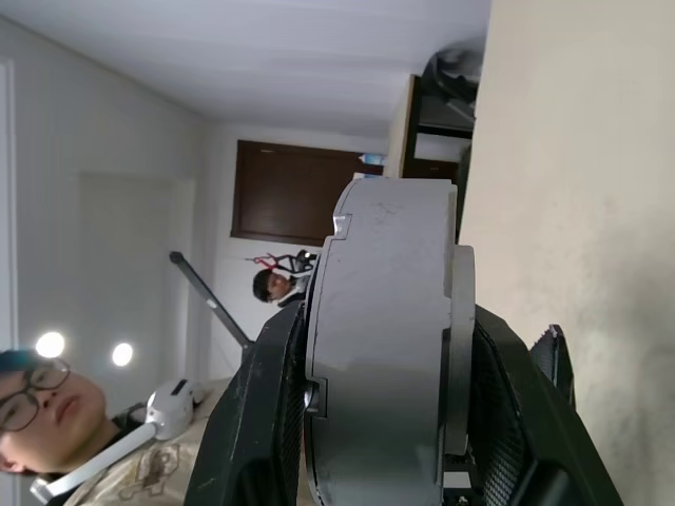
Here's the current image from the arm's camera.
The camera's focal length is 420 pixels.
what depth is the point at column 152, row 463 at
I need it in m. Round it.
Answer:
Somewhere near 0.58 m.
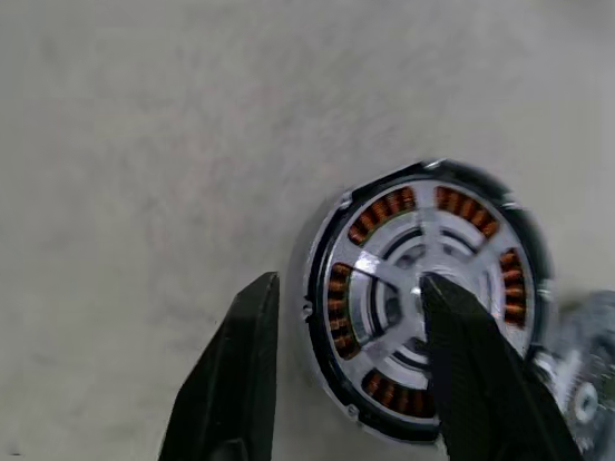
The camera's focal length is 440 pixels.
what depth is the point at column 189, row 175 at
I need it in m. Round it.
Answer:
Somewhere near 0.13 m.
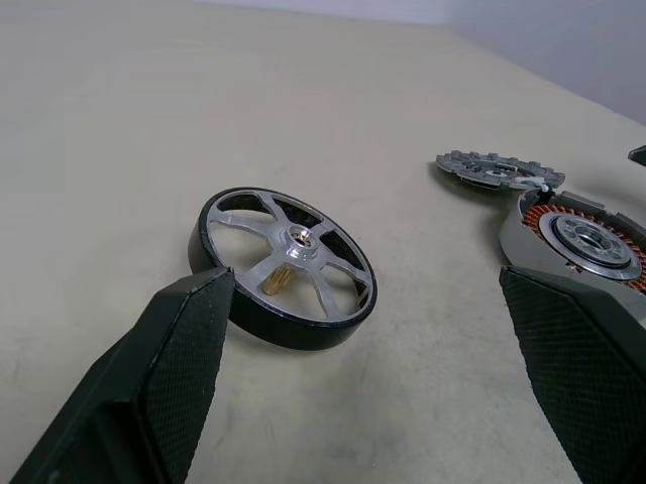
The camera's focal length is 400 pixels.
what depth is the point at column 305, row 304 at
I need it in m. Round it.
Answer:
Somewhere near 0.17 m.
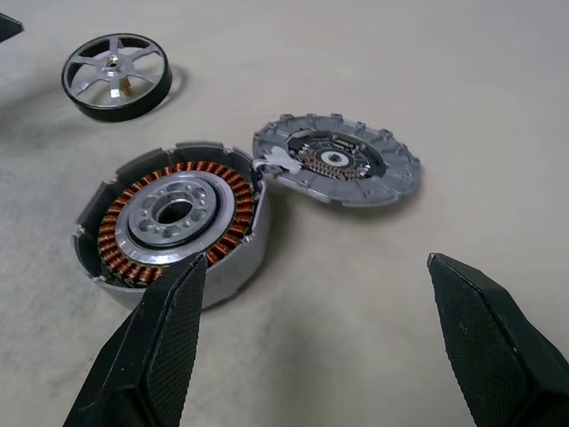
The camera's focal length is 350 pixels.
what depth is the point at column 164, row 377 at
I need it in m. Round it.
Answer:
Somewhere near 0.07 m.
